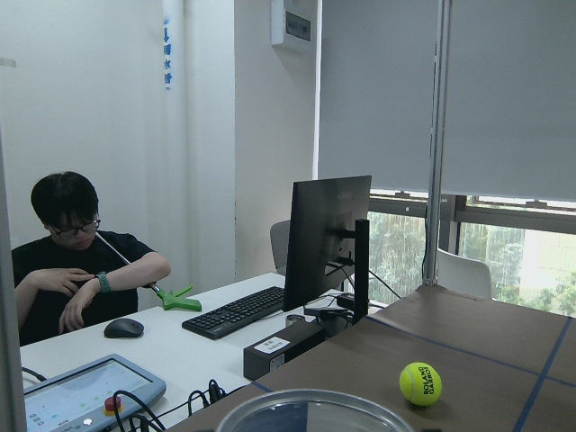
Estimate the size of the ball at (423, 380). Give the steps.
True size ~ 6.5 cm
Endpoints: (406, 398), (434, 370)
Apparent size = sqrt((434 - 406)**2 + (398 - 370)**2) = 40 px
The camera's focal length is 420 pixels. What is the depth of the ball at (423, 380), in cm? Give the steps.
Depth = focal length * true size / apparent size = 420 * 6.5 / 40 = 68.2 cm
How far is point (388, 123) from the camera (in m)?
2.73
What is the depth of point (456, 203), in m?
2.62
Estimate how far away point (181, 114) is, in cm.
251.8
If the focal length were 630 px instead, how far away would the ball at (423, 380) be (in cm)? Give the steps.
Depth = focal length * true size / apparent size = 630 * 6.5 / 40 = 102.4 cm
